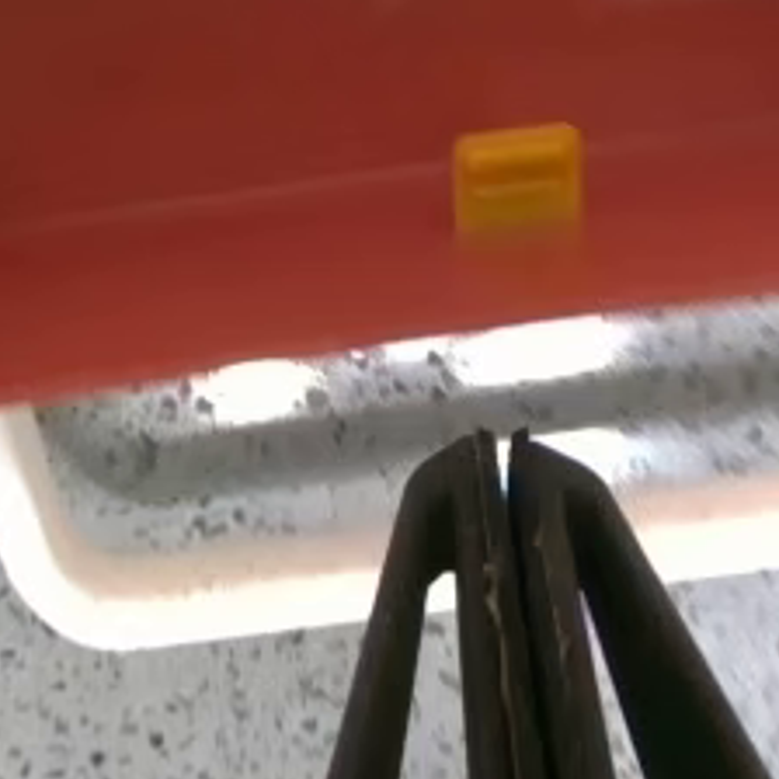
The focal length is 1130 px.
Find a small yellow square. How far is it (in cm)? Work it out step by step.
Pixel: (516, 165)
Opposite edges: (453, 183), (578, 176)
Apparent span = sqrt((578 - 453)^2 + (183 - 176)^2) = 125 px
True span ≈ 1.5 cm
Distance = focal length * true span / apparent span = 1130 * 1.5 / 125 = 13.6 cm
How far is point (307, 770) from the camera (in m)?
0.22
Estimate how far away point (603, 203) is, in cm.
14.1
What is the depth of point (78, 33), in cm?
15.4
